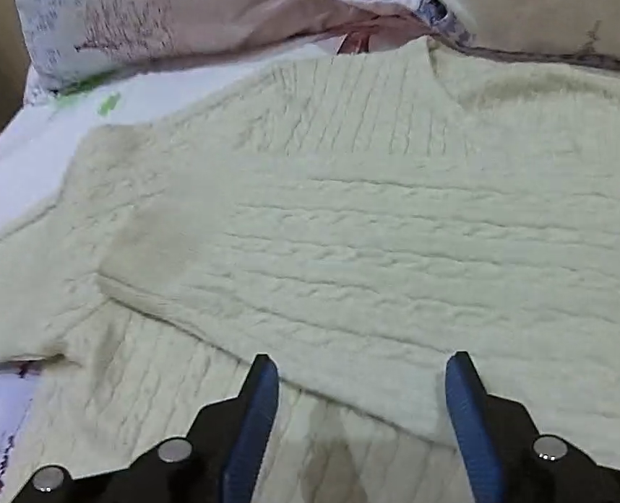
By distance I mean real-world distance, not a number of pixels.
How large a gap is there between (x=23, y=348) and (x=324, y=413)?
0.591 feet

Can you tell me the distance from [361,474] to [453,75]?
20.6cm

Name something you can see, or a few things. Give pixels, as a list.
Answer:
- cream cable-knit sweater [510,247]

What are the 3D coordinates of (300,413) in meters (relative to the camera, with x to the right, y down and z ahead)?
(-0.004, 0.058, 0.153)

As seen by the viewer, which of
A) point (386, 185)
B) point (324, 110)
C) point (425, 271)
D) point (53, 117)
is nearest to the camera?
point (425, 271)

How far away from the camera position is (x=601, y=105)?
18.3 centimetres

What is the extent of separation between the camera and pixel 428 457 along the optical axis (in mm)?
130

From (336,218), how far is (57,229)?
0.19 m

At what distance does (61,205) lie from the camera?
268mm

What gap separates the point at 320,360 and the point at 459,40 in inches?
8.17

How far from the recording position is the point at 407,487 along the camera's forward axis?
127 millimetres

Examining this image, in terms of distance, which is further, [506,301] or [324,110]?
[324,110]

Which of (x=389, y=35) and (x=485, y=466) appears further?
(x=389, y=35)

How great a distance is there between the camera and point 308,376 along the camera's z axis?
159 mm

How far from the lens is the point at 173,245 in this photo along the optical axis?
0.22 m

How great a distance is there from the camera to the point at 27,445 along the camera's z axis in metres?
0.19

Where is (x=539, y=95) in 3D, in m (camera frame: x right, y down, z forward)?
(0.119, -0.084, 0.200)

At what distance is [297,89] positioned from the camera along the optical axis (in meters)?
0.26
